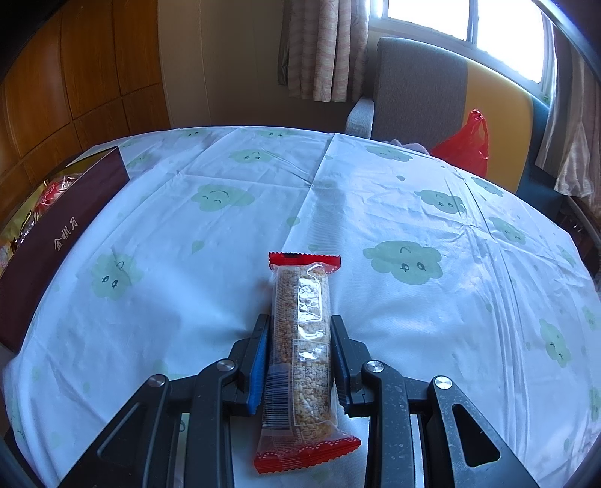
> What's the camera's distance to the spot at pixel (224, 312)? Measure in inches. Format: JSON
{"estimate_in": 5}
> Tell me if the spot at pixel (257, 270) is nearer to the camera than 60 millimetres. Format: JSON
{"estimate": false}
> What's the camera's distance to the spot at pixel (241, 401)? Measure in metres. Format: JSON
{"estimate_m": 0.07}
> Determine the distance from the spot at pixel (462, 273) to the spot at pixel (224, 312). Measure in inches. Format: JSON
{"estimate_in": 7}
